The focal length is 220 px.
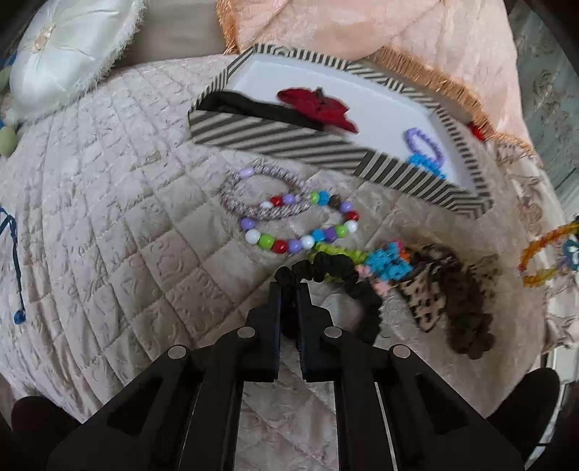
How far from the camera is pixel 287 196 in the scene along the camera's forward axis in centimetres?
15.8

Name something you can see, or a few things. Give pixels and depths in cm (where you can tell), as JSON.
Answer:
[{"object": "quilted bedspread", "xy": [119, 232], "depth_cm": 12.8}, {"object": "multicoloured bead bracelet", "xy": [300, 232]}, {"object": "leopard scrunchie", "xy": [431, 297], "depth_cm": 13.7}, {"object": "black scrunchie", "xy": [347, 279], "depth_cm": 12.8}, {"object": "striped tray", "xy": [275, 141], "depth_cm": 16.6}, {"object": "grey corded bracelet", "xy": [253, 192]}]

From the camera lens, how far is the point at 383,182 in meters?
0.188

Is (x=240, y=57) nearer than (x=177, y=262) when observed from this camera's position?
No

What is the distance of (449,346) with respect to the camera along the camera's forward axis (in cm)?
12.7

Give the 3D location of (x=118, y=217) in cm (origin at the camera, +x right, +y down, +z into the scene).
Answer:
(-12.6, -1.5, 13.2)

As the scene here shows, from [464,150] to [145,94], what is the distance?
45.4cm

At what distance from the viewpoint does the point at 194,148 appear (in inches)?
6.86

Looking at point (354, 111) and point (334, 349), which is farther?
point (354, 111)

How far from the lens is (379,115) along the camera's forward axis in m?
0.252

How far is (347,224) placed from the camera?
15.4 cm

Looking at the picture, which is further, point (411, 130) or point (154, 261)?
point (411, 130)

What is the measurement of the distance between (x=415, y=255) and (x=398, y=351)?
0.101 metres

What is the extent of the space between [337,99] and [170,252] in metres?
0.240

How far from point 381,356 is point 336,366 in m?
0.018

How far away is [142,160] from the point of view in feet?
0.525

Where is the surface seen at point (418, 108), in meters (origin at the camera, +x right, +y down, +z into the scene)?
(0.231, -0.226, 0.294)

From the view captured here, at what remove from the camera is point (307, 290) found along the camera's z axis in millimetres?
112
